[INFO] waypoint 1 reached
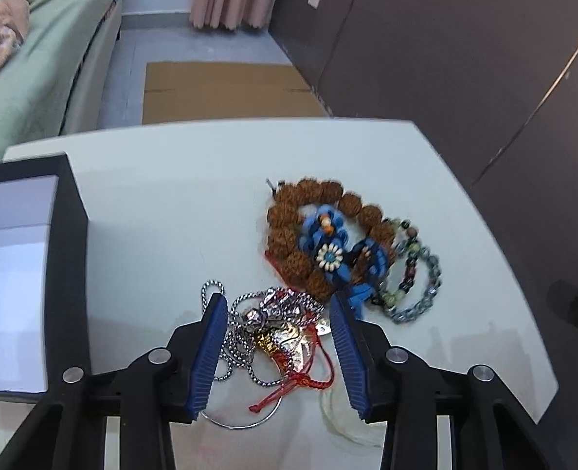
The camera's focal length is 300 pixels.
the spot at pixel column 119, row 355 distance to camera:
13.1 centimeters.
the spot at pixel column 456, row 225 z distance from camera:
26.2 centimeters.
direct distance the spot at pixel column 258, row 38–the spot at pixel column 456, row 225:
158.4 centimeters.
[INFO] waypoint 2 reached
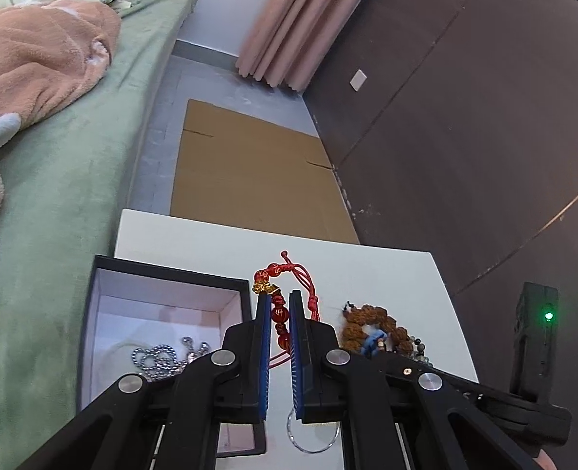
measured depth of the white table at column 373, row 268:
37.1 centimeters.
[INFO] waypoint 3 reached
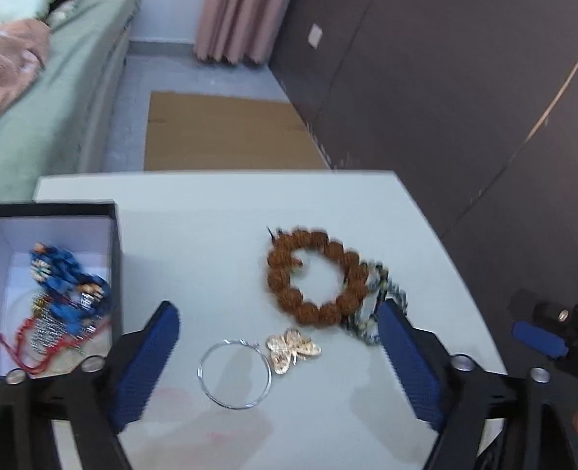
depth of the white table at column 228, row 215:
27.3 centimeters.
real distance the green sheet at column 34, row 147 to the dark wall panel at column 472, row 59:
89.7 centimeters.
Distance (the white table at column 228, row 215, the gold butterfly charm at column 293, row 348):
13.4 centimeters.
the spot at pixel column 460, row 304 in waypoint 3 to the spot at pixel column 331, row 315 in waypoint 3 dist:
18.2 centimeters.
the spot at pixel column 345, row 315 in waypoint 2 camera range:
30.3 centimeters.
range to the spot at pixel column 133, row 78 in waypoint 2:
38.2 centimeters.
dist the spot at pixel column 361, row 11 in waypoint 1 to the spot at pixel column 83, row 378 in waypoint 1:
113.0 centimeters.
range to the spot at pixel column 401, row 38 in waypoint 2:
100.7 centimeters.
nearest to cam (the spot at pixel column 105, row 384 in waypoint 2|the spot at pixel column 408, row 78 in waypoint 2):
The spot at pixel column 105, row 384 in waypoint 2.
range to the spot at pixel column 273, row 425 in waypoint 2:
20.3 centimeters.
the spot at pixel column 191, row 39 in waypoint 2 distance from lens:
132.3 centimeters.
